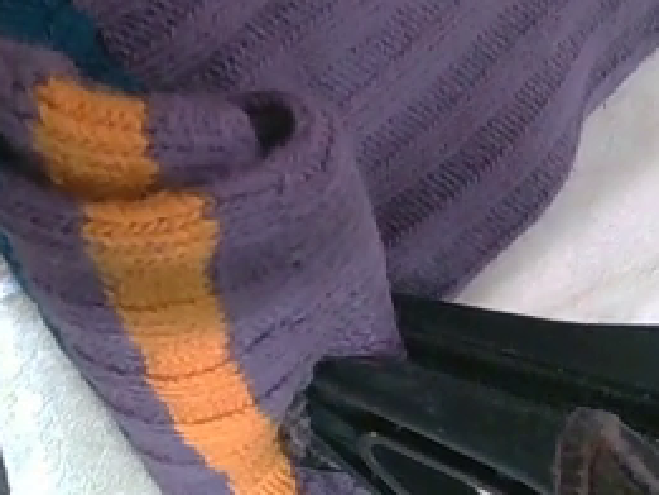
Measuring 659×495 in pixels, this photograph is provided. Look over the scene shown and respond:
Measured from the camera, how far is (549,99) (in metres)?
0.15

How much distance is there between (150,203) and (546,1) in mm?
78

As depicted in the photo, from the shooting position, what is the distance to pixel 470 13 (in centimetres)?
13.8

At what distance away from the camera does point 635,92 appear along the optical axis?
0.20 meters

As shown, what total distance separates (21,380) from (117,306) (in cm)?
3.1

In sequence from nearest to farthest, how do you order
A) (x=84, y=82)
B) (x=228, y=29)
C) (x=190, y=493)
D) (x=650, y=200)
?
1. (x=84, y=82)
2. (x=228, y=29)
3. (x=190, y=493)
4. (x=650, y=200)

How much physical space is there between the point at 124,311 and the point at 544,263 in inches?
4.65

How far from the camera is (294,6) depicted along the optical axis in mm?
118

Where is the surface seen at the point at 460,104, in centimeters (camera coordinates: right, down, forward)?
(1.9, -2.1, 14.4)

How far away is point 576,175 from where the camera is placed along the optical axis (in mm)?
195

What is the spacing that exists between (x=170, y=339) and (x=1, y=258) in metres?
0.03

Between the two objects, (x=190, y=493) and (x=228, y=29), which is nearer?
(x=228, y=29)

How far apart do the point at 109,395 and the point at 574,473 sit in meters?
0.05

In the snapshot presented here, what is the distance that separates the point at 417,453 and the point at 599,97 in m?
0.08

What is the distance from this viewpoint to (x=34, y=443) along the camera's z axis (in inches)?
5.14

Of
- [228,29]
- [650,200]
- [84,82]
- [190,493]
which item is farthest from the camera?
[650,200]

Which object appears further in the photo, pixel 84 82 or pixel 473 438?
pixel 473 438

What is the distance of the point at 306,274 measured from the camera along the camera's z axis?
0.369 feet

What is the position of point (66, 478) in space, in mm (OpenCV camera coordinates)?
(-36, 31, 137)

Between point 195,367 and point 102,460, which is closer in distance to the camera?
point 195,367

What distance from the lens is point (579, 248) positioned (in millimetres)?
208

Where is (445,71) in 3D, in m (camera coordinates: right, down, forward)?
(0.016, -0.025, 0.140)

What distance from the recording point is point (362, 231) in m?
0.12
